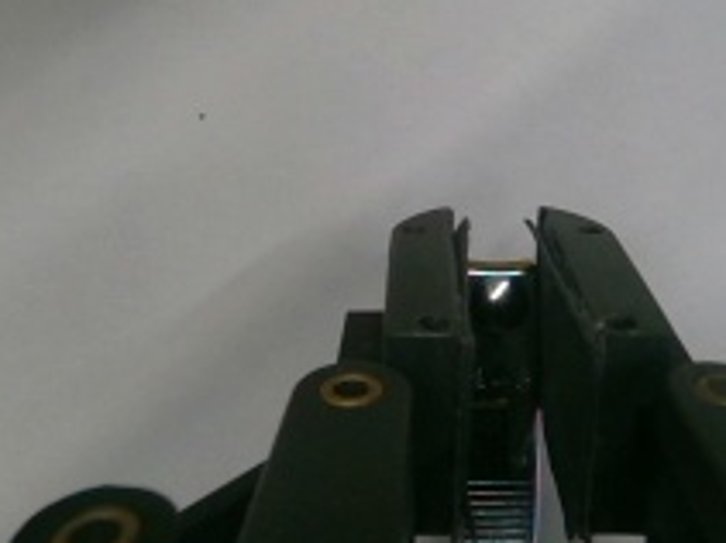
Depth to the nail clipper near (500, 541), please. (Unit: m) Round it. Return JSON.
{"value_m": 0.09}
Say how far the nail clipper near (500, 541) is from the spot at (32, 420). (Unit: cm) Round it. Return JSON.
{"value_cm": 8}
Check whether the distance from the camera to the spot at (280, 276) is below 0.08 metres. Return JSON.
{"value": false}
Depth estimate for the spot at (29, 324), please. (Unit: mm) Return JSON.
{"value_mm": 125}
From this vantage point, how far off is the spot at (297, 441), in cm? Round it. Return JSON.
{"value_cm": 6}
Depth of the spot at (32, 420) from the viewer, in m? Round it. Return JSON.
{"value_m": 0.12}
